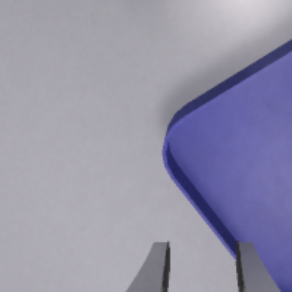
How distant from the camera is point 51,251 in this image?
321 mm

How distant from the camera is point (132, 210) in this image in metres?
0.296

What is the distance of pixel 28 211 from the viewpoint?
30.9 cm

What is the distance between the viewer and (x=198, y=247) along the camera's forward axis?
0.990 feet
